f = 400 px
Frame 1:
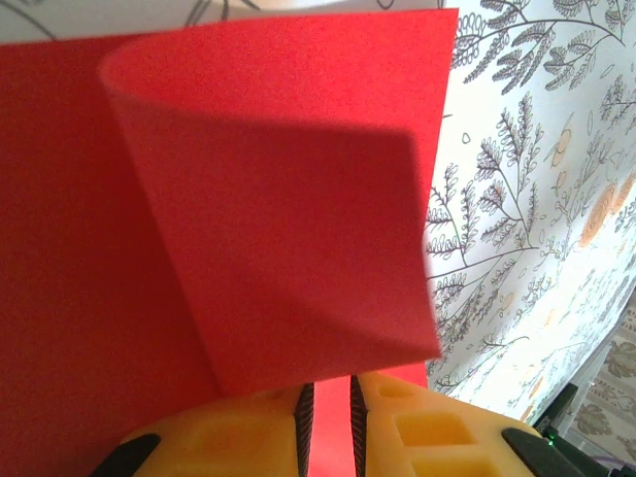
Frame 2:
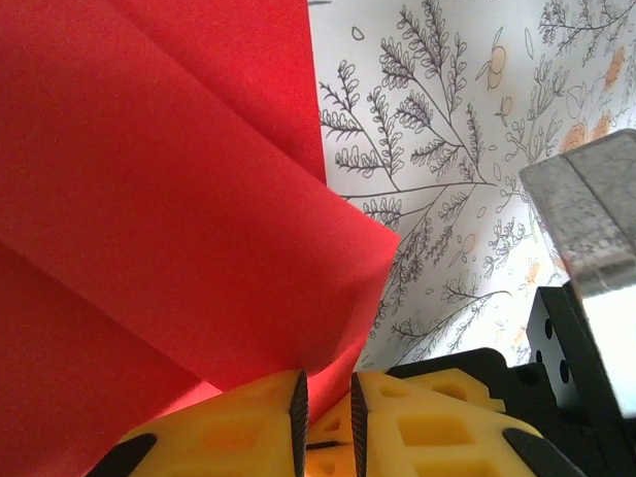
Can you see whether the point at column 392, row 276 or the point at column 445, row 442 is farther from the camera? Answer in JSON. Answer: {"answer": "point at column 392, row 276"}
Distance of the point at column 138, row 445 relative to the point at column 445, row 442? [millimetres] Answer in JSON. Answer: {"answer_mm": 51}
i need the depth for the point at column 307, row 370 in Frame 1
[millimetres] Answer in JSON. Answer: {"answer_mm": 83}
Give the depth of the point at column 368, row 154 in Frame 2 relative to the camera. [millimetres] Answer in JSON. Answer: {"answer_mm": 109}
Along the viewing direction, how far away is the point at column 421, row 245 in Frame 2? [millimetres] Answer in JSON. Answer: {"answer_mm": 141}
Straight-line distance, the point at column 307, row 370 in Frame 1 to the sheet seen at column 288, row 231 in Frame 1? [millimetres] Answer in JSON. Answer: {"answer_mm": 32}
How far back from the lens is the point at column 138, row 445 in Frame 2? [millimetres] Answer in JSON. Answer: {"answer_mm": 61}
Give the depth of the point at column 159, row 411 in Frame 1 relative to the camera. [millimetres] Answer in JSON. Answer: {"answer_mm": 67}
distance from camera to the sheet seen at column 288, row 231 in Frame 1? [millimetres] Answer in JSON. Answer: {"answer_mm": 71}
